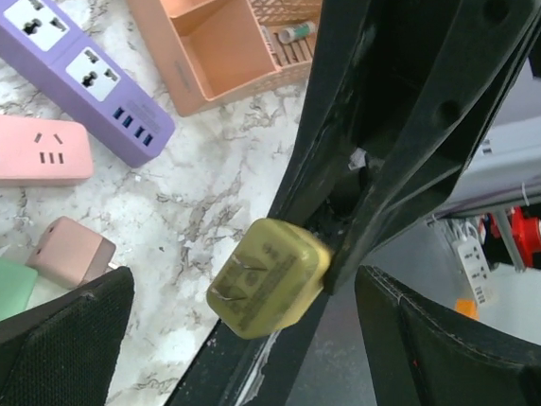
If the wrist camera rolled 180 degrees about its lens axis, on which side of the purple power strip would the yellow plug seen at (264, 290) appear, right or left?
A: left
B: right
A: left
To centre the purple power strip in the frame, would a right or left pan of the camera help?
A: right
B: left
B: left
